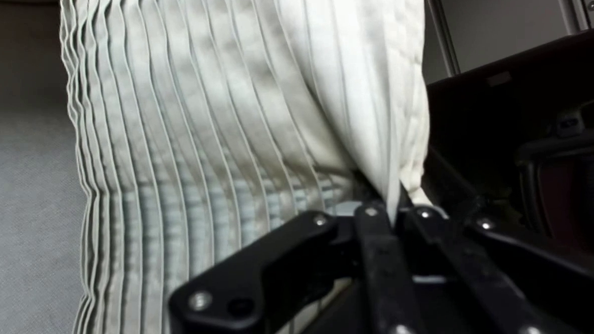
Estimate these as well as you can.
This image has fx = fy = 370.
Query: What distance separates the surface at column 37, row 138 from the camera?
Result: 35.1 cm
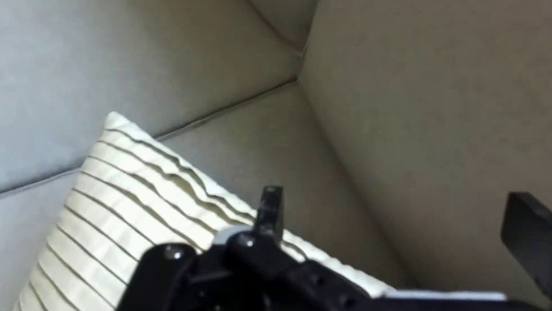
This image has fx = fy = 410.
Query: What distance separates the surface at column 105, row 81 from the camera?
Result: 54.6 cm
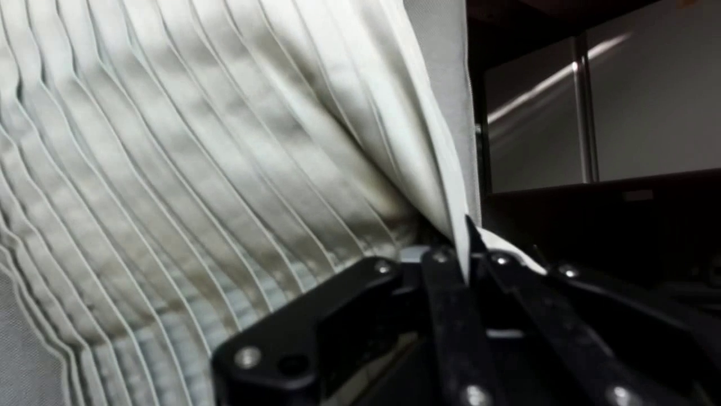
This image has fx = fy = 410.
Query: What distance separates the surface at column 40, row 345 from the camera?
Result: 28.2 cm
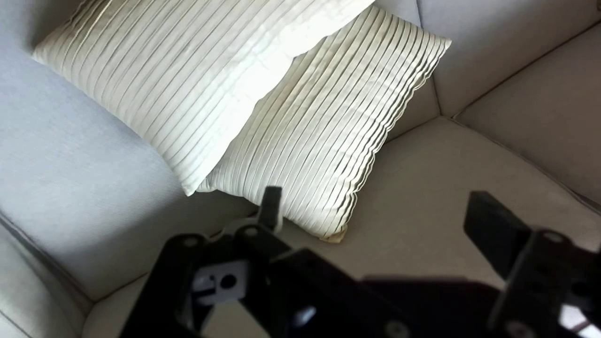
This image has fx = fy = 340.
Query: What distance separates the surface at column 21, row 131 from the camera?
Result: 52.3 cm
